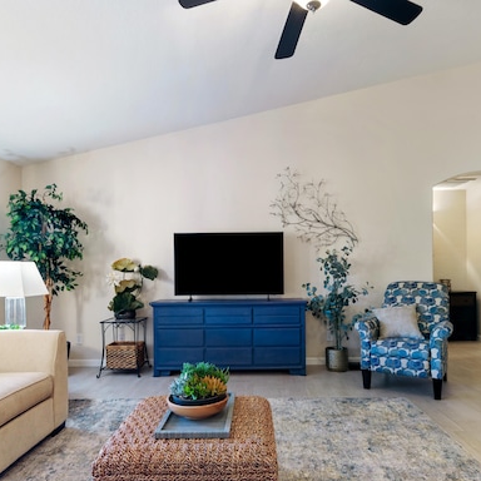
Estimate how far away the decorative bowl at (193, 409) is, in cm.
168.3
